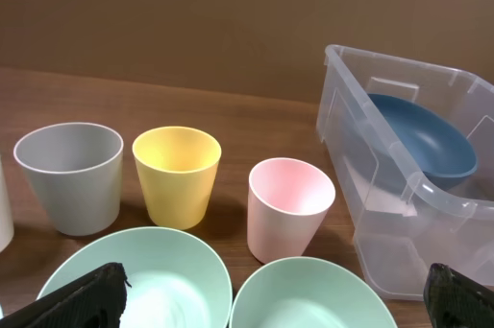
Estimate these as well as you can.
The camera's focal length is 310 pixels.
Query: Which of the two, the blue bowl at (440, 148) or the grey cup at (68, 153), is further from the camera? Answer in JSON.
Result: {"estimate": "blue bowl"}
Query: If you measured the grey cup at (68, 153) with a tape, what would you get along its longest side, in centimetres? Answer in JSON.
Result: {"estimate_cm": 9.9}
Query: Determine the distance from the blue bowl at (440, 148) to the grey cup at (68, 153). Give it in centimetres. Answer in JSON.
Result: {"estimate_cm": 47.3}
